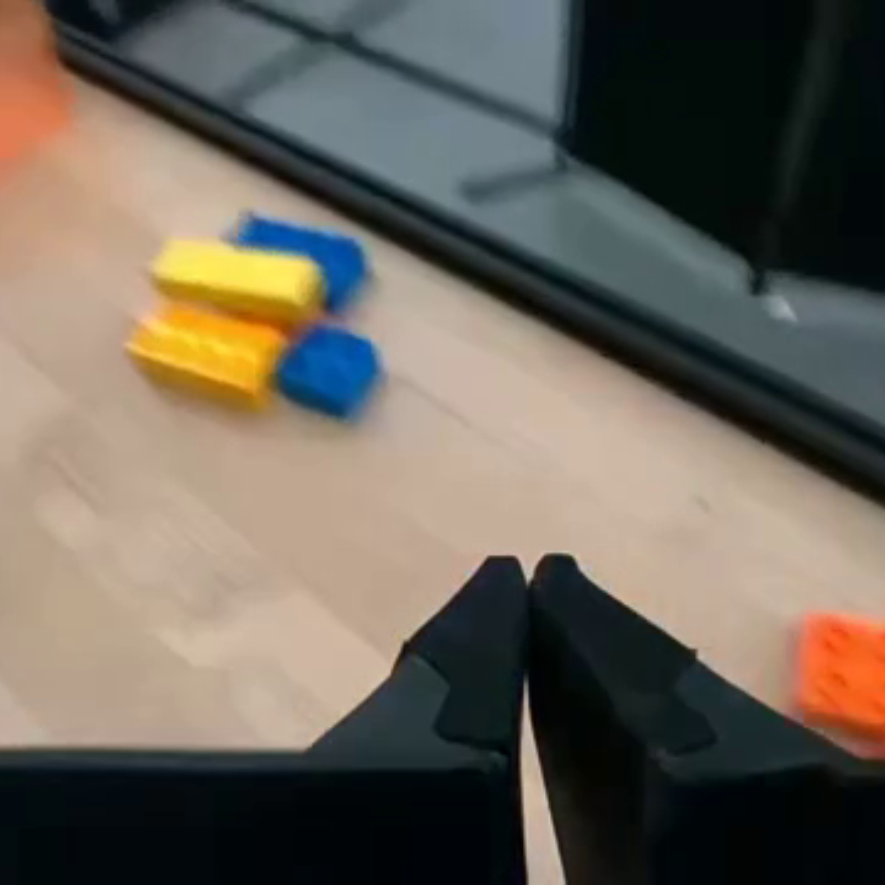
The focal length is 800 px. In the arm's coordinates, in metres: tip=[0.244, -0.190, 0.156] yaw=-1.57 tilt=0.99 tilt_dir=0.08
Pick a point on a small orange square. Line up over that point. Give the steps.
Small orange square: at (856, 652)
Going straight down, the gripper lands at: (550, 825)
Offset right in the picture ≈ 0.098 m
Offset up in the picture ≈ 0.044 m
Picture right, in the arm's axes = (cos(yaw), sin(yaw)) = (cos(-1.57), sin(-1.57)) = (0.001, -1.000)
Picture up, in the arm's axes = (-sin(yaw), cos(yaw)) = (1.000, 0.001)
Move = offset right × picture right + offset up × picture up = 0.098 × (0.001, -1.000) + 0.044 × (1.000, 0.001) = (0.044, -0.098) m
New position = tip + move = (0.244, -0.190) + (0.044, -0.098) = (0.288, -0.288) m
Distance to move = √(0.044² + (-0.098)²) = 0.107 m
Lined up before moving (within 0.02 m)? 0.107 ≥ 0.02, so no
